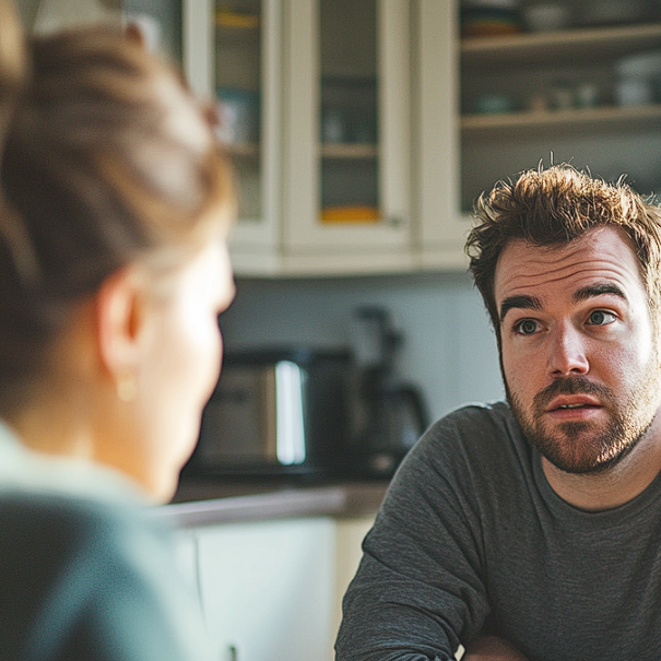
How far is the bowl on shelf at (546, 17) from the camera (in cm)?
275.4
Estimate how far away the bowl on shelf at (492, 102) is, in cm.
279.7
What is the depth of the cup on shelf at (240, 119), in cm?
278.1
